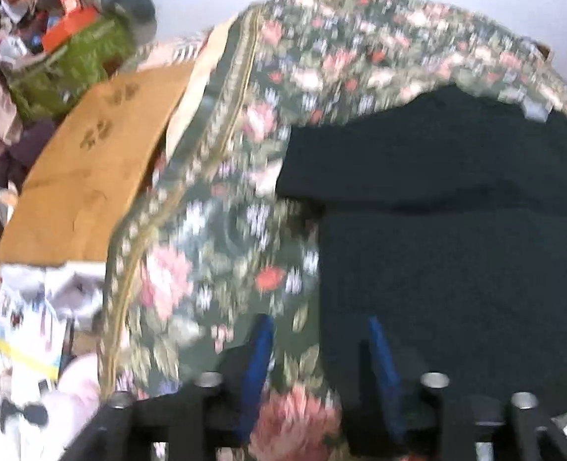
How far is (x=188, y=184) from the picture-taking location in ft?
1.083

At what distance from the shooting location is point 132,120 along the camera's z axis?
0.490m

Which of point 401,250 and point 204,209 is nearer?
point 401,250

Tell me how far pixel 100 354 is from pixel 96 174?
319 millimetres

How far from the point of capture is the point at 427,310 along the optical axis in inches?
5.59

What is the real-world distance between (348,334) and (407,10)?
29.21 inches

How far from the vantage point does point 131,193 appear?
38.8 cm

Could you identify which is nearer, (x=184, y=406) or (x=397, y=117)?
(x=184, y=406)

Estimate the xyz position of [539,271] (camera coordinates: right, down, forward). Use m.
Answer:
(0.156, 0.024, 0.136)

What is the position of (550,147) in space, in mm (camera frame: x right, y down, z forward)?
(241, -82, 192)

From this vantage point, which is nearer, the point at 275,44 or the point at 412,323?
the point at 412,323

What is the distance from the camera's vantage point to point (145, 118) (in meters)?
0.488

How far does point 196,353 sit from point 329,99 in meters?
0.359

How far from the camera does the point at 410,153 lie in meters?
0.213

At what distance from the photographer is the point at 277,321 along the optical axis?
0.211 m

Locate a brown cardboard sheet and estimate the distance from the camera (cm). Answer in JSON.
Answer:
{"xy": [92, 164], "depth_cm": 43.9}

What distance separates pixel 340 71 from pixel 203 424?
519mm

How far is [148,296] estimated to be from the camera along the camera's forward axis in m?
0.233

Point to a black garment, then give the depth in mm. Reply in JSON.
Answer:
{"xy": [484, 243], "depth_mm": 157}

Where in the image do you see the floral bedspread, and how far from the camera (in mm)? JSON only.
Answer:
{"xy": [221, 268], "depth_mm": 249}
